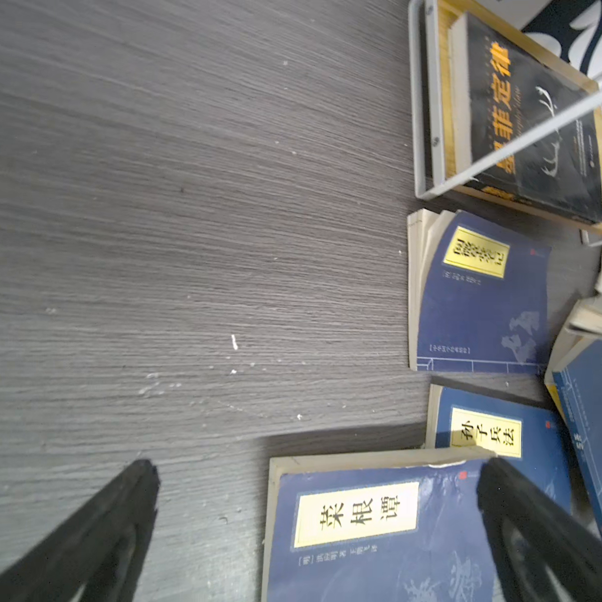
If this photo were printed on thin paper and viewed from the back against a light, which side would the black book at pixel (521, 119) be on, left or right?
=> left
After a quarter turn to the left, which edge would the navy book at pixel (478, 297) be closer to, the top or bottom?
=> top
On which side of the navy book at pixel (478, 297), left or right as the camera sees it, should a brace go so it doesn't tip when the gripper pulls it sideways?
=> left
Sweeping a ruler's edge top-to-bottom across the picture, which object does it meet first, the black book at pixel (521, 119) or the navy book at pixel (478, 297)?
=> the black book
